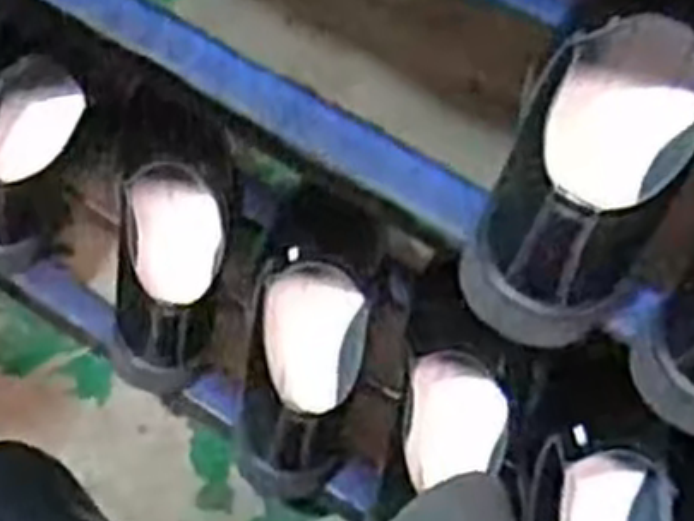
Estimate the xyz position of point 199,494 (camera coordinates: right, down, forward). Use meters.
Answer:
(-0.111, 0.176, 0.968)

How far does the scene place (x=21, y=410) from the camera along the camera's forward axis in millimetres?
972

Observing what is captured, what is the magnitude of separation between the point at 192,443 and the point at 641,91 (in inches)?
17.46

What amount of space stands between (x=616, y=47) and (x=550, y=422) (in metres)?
0.274

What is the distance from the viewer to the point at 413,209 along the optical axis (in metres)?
0.668

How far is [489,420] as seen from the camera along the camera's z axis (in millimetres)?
903

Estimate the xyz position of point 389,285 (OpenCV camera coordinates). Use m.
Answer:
(0.030, 0.018, 0.950)

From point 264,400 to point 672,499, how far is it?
0.877 ft

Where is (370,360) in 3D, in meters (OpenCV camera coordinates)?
(0.016, 0.071, 0.925)

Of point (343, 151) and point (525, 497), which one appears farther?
point (525, 497)

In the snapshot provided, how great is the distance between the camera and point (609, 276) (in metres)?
0.623

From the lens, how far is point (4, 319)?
1013 mm

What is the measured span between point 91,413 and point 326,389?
0.671 ft

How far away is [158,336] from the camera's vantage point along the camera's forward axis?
85.7 cm

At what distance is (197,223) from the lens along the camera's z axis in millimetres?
968

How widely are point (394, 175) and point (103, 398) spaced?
0.414 metres

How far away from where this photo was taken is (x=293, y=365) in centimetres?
91.0

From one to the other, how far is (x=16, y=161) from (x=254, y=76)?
0.307 meters

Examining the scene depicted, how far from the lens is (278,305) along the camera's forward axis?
3.115 ft
